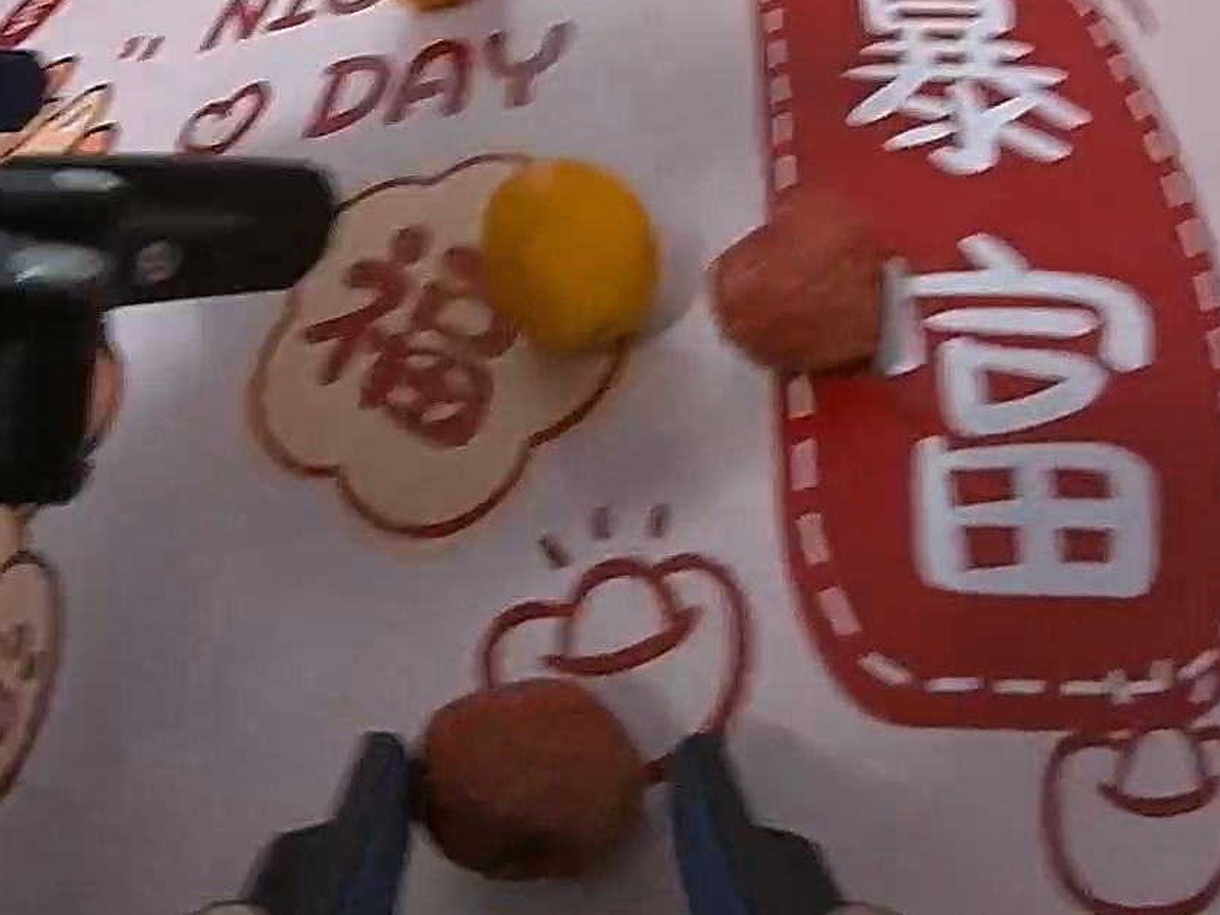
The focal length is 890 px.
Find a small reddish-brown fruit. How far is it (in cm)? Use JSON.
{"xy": [528, 799], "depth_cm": 11.5}
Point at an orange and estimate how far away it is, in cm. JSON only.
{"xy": [572, 253], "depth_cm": 14.2}
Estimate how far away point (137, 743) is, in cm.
16.0
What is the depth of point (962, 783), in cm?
12.0
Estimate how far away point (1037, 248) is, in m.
0.15
